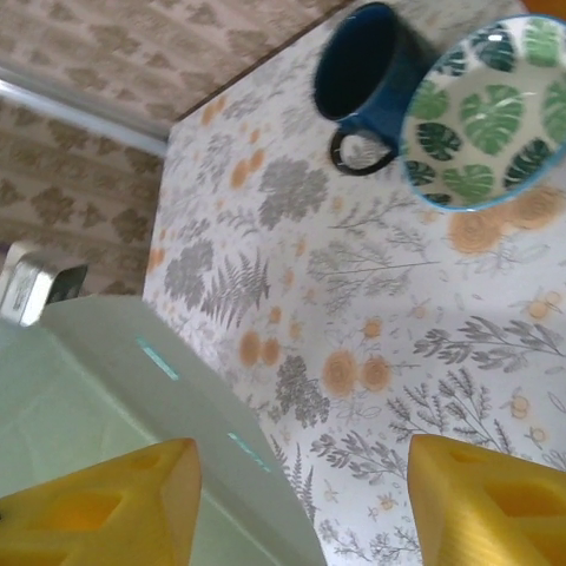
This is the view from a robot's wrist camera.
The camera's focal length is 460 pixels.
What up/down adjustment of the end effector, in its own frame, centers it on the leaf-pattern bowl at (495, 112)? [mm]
The gripper should go 44 mm up.
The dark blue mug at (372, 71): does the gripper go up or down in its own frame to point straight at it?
Move up.
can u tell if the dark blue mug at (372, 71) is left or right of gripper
Should be right.
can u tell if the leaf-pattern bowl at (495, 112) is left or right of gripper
Should be right.
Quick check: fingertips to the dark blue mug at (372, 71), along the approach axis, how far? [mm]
348 mm forward.
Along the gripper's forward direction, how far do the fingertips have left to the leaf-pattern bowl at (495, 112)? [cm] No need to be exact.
That'd be 27 cm.
